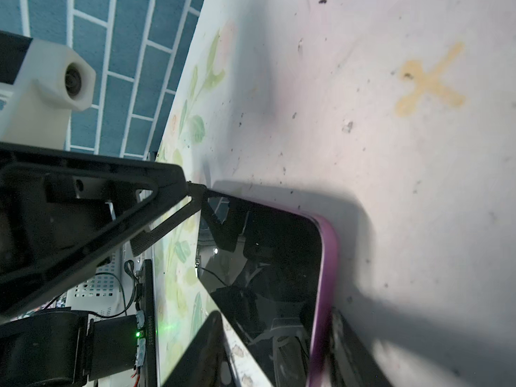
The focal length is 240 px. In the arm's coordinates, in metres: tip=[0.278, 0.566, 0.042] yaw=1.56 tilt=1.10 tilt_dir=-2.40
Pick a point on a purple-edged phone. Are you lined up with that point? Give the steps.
Purple-edged phone: at (265, 249)
Spot straight below the gripper: (288, 317)
Gap right in the image ≈ -0.015 m
Gap up in the image ≈ 0.026 m
Image right, in the arm's axes = (cos(yaw), sin(yaw)) = (cos(1.56), sin(1.56)) = (0.011, 1.000)
Image up, in the arm's axes = (-sin(yaw), cos(yaw)) = (-1.000, 0.011)
Move = gap right · image right + gap up · image up = -0.015 · (0.011, 1.000) + 0.026 · (-1.000, 0.011) = (-0.026, -0.015) m
Goal = tip + move = (0.278, 0.566) + (-0.026, -0.015) = (0.252, 0.551) m
Distance to move = √((-0.026)² + (-0.015)²) = 0.030 m
Lined up (within 0.02 m)? 0.030 ≥ 0.02, so no
